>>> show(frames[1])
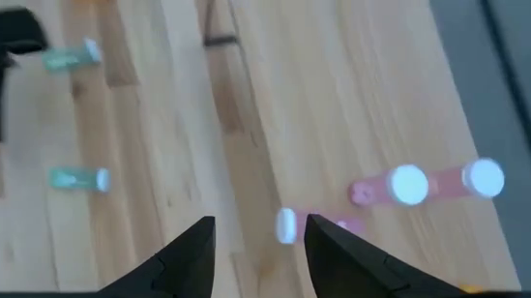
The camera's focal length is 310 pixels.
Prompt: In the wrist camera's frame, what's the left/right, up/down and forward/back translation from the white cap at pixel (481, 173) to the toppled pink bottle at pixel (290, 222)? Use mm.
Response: Left by 128 mm, then down by 38 mm, then forward by 25 mm

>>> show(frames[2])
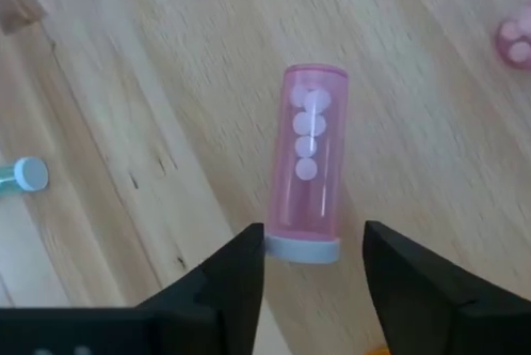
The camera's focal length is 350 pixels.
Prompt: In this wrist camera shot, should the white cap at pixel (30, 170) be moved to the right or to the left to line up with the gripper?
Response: Right

